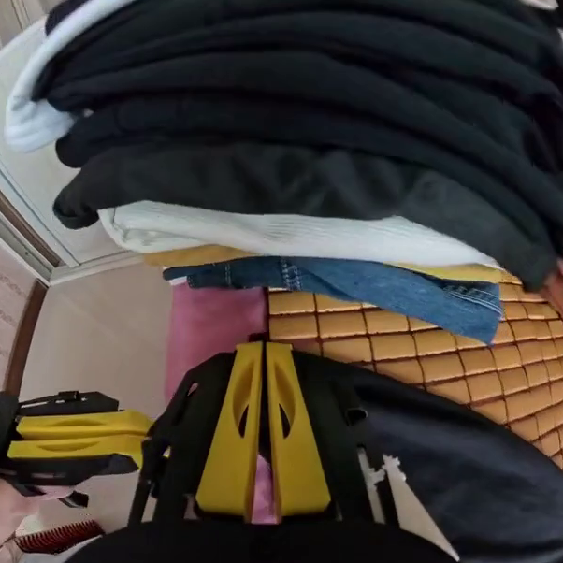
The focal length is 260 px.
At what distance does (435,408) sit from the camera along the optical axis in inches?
5.16

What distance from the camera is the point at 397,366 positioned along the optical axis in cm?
15.0

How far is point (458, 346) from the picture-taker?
15.5 centimetres

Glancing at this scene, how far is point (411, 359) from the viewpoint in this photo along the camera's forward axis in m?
0.15

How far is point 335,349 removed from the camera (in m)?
0.16

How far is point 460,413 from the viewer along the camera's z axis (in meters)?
0.13
